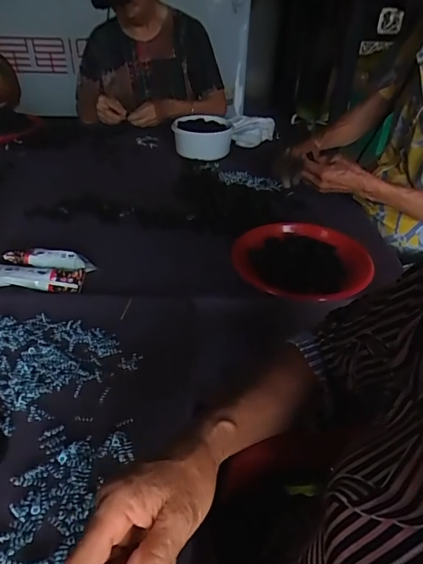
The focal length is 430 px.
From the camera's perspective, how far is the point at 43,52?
2.098 meters

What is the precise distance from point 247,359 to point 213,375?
6.6 centimetres

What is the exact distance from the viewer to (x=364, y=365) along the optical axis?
361 mm

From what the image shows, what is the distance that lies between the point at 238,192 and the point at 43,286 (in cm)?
47.6

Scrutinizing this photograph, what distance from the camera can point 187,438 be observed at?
304mm

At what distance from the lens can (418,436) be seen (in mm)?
233

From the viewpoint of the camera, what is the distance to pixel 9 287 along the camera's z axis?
2.194 ft

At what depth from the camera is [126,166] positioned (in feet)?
3.969

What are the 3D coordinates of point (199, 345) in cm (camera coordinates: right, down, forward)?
(-2.0, 10.2, 68.9)

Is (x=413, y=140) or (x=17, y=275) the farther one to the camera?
(x=413, y=140)

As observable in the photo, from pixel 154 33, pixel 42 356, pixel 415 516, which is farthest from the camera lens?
pixel 154 33

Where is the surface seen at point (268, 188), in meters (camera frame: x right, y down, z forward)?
(0.133, -0.218, 1.000)

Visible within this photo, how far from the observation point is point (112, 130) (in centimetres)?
124.3

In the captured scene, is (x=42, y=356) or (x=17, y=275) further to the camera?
(x=17, y=275)

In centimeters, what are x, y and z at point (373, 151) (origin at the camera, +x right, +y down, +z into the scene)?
(42.0, -33.9, 111.1)

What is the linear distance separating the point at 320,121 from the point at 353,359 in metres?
2.440

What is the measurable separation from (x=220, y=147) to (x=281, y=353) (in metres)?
0.610

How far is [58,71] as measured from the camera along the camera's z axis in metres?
2.505

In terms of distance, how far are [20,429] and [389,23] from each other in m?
2.251

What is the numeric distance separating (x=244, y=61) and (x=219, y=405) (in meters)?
2.363

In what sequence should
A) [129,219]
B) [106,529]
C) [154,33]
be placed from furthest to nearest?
[154,33] → [129,219] → [106,529]

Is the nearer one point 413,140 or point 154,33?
point 413,140

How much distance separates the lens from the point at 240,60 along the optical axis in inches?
99.12
